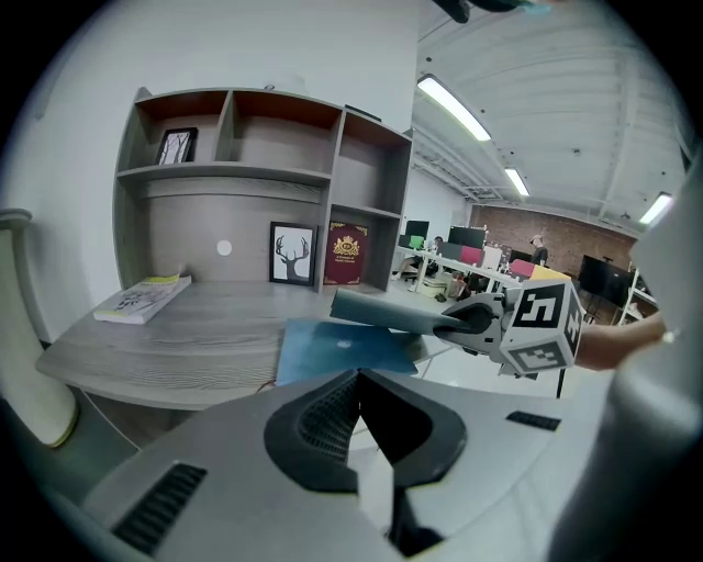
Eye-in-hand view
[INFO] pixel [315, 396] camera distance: 0.07 metres
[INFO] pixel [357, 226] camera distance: 0.57 metres
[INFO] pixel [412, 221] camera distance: 3.19 metres
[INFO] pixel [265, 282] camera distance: 0.52 metres
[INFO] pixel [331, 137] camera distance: 0.41 metres
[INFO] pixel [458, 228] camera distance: 2.28 metres
